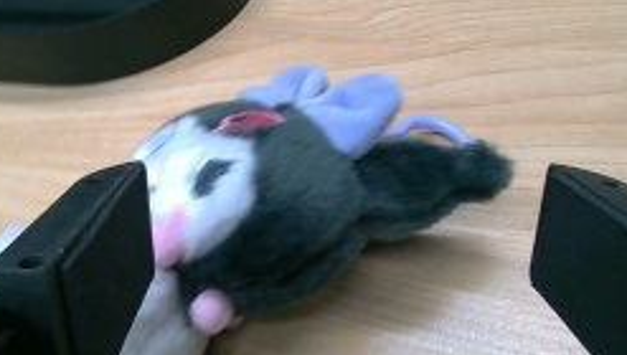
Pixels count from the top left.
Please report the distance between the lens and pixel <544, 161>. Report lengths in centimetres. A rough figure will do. 18 cm
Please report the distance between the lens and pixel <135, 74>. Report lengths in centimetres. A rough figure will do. 25 cm
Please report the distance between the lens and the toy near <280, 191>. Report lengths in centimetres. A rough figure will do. 14 cm
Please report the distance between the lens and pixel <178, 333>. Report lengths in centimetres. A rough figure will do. 13 cm
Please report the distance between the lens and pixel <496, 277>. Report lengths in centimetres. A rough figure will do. 15 cm
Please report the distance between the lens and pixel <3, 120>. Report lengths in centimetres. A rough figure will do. 24 cm
